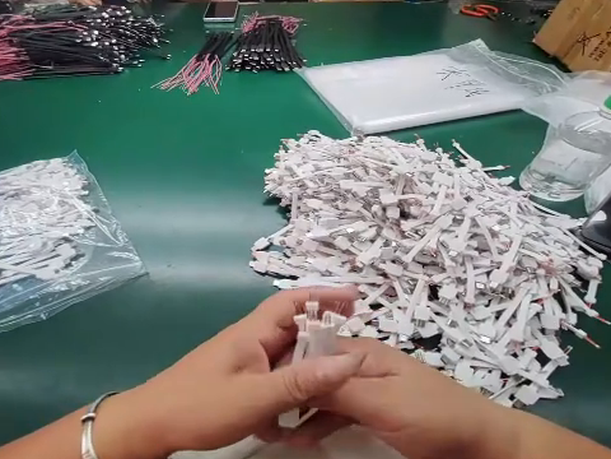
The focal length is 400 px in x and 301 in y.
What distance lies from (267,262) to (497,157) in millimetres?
365

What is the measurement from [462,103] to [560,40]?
1.073 ft

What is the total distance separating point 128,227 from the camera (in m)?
0.43

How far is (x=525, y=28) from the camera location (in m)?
0.87

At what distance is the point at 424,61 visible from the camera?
66.8 cm

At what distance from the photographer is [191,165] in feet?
1.65

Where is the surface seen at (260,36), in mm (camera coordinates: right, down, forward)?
(-83, -484, 675)

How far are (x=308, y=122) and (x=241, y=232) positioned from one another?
0.26m

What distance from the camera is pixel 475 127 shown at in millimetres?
577

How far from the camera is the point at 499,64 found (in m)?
0.68

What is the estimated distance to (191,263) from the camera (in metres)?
0.40

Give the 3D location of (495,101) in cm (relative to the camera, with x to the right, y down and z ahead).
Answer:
(27.9, -25.3, 59.1)

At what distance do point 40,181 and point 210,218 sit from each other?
0.21 meters

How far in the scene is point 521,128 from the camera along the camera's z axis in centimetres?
58.9

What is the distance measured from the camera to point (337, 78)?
2.013ft

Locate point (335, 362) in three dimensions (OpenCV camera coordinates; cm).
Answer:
(1.3, 8.4, 21.8)
